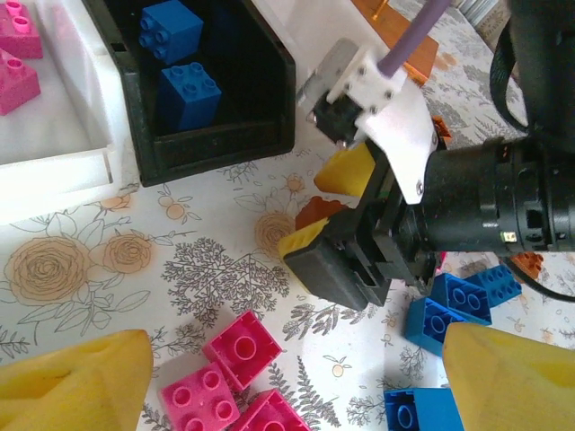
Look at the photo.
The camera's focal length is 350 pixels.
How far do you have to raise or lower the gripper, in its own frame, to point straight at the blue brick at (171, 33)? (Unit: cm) 8.2 cm up
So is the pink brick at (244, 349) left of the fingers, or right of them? Left
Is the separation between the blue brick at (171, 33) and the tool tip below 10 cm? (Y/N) N
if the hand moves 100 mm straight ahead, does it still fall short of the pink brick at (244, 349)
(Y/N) N
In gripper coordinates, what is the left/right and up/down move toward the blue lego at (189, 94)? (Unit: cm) 7.3 cm to the left, then 4.2 cm up
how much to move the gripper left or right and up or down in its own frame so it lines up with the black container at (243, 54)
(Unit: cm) 4.1 cm to the left, then 6.7 cm up
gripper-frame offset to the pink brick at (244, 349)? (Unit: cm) 2.8 cm to the left, then 8.4 cm down, then 7.7 cm forward
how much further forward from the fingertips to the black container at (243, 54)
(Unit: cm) 23.7 cm
